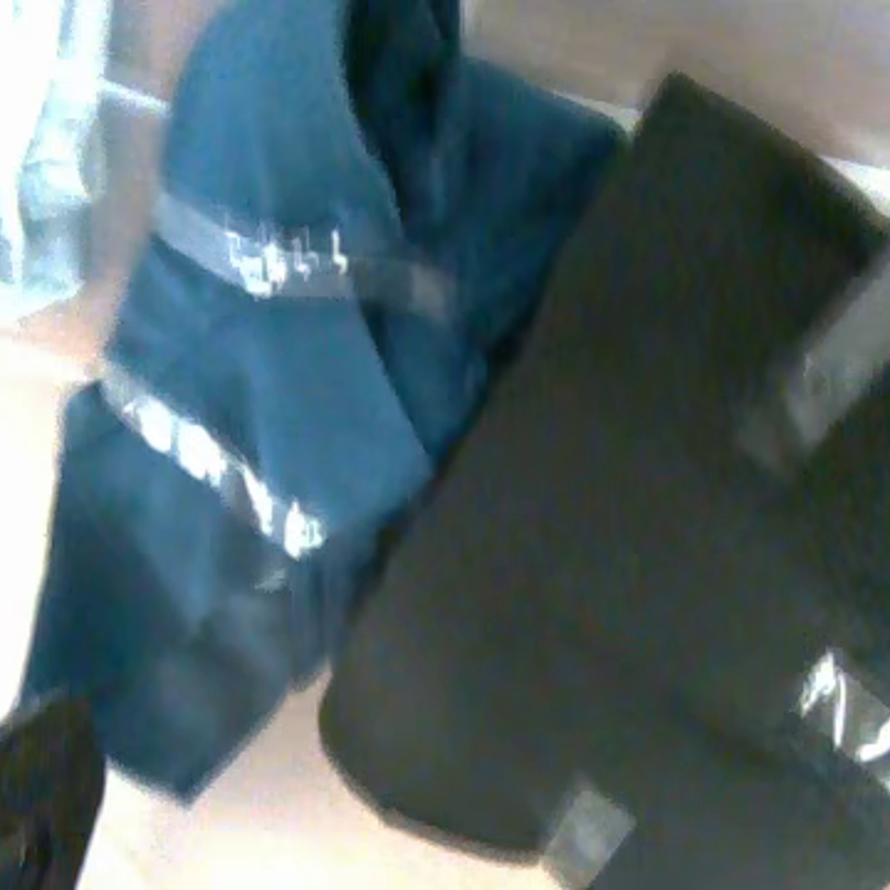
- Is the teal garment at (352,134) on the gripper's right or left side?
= left
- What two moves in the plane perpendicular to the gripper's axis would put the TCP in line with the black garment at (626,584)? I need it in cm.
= 3.1 right, 2.8 down
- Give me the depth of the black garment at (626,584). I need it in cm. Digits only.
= 17.2
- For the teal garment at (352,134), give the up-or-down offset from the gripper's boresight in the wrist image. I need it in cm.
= 6.0 up
